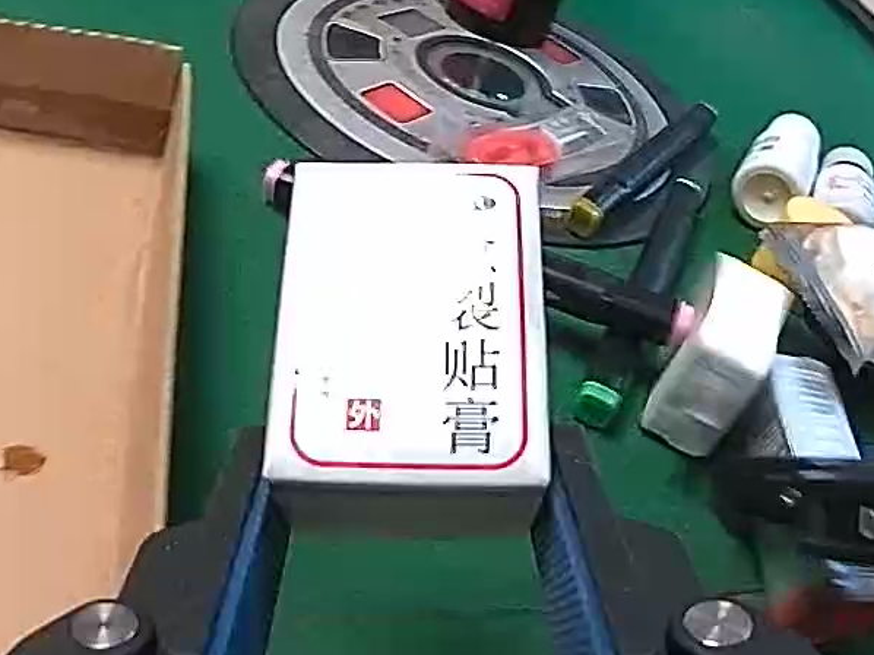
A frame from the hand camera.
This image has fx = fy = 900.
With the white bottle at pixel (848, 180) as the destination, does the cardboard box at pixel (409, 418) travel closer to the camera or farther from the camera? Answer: farther
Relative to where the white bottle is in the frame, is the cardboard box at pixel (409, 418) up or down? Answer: down
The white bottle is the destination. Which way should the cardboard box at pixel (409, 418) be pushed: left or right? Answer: right
